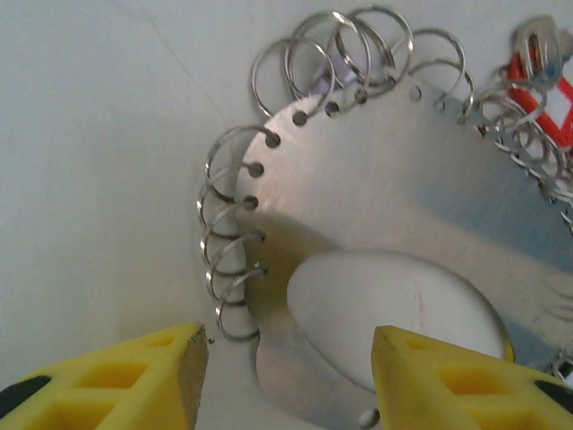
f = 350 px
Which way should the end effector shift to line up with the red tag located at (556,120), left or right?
Right
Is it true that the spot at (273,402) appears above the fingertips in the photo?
No
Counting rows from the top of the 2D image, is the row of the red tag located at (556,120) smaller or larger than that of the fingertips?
Smaller
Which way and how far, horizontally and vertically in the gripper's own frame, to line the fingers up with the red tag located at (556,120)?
Right: 4.2 inches, up: 1.7 inches
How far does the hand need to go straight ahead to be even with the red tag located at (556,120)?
About 3.0 inches
